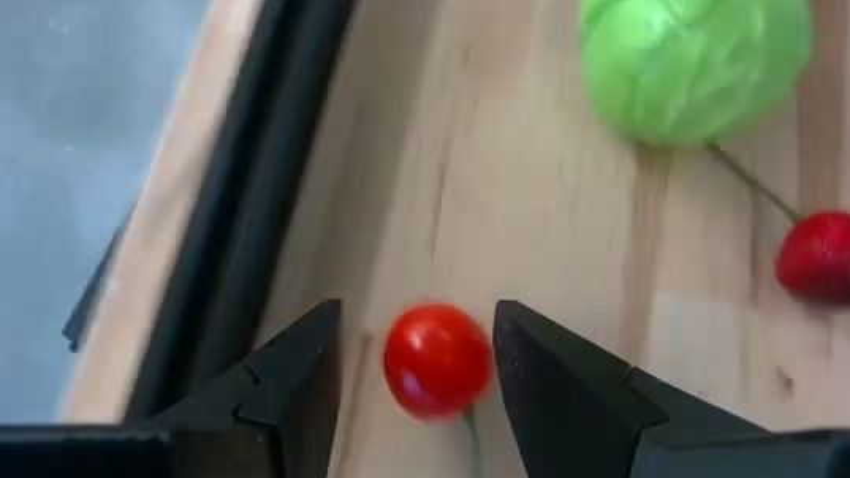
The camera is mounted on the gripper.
<question>displacement to the small red tomato at 436,360, fingertip origin, gripper axes</question>
<answer>right by 0.0 in; down by 0.2 in; back by 0.2 in</answer>
<question>For this frame, decide whether the end effector is aligned with the red cherry at 830,261 to within 1.6 in.
[A] Yes
[B] No</question>
<answer>B</answer>
<question>How far off is the red cherry at 830,261 from whoever took this picture?
[A] 4.4 in
[B] 1.4 in
[C] 2.5 in</question>
<answer>A</answer>
